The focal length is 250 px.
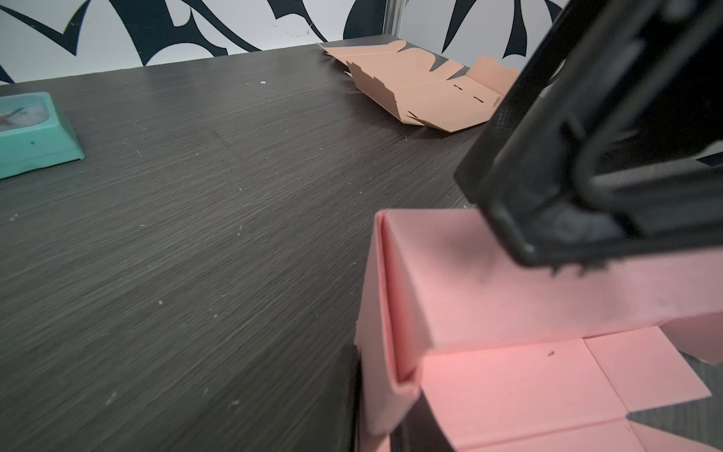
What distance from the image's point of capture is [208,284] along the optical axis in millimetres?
153

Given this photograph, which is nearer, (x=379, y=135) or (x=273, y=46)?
(x=379, y=135)

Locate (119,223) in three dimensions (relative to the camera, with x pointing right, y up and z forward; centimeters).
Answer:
(-17.2, -0.5, 17.3)

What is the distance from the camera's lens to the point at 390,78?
1.353 feet

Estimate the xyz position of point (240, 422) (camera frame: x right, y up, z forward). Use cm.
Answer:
(-5.9, -8.8, 11.4)

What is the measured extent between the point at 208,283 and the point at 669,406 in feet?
0.909

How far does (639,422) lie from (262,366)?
0.205 meters

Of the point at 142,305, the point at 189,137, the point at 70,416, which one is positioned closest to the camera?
the point at 70,416

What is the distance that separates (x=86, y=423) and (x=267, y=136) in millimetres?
223

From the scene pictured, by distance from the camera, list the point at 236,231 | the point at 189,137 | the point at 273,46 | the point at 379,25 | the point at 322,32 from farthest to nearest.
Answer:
1. the point at 379,25
2. the point at 322,32
3. the point at 273,46
4. the point at 189,137
5. the point at 236,231

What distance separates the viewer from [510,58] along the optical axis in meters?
0.523

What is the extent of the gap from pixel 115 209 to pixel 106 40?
29.5 cm

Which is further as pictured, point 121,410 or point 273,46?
point 273,46

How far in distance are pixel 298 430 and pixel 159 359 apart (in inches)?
3.04

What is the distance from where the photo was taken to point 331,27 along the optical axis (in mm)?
542

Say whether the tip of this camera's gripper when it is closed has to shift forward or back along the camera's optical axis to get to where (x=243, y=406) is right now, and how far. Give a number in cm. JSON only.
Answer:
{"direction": "forward", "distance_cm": 2.4}

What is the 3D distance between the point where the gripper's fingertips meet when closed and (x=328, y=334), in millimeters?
56

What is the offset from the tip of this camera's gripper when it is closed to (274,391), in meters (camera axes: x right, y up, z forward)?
(-0.047, -0.030, 0.029)

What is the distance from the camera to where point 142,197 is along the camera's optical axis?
189 mm

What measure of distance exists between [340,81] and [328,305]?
33.3 cm

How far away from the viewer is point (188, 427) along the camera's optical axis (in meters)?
0.111

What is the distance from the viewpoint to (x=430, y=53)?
492 mm

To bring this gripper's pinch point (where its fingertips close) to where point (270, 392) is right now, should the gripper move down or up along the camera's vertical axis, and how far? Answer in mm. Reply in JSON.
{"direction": "down", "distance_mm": 30}

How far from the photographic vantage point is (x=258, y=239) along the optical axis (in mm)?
179

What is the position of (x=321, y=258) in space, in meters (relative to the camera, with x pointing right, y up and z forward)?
(-0.034, -0.028, 0.176)

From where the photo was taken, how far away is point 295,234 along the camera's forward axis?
187 mm

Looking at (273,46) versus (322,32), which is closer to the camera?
(273,46)
